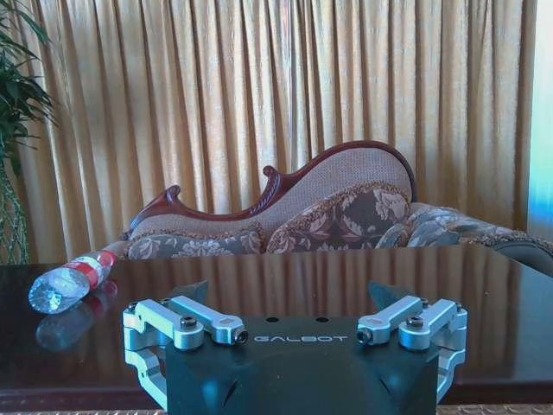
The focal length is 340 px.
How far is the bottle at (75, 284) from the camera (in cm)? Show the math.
True size ≈ 6.3 cm
Opposite edges: (65, 263), (82, 297)
Apparent size = √((82 − 65)² + (297 − 263)²) = 38 px
Depth = focal length × true size / apparent size = 340 × 6.3 / 38 = 56.4 cm
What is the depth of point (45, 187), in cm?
250.7
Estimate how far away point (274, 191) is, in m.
1.939
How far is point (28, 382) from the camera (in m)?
0.359
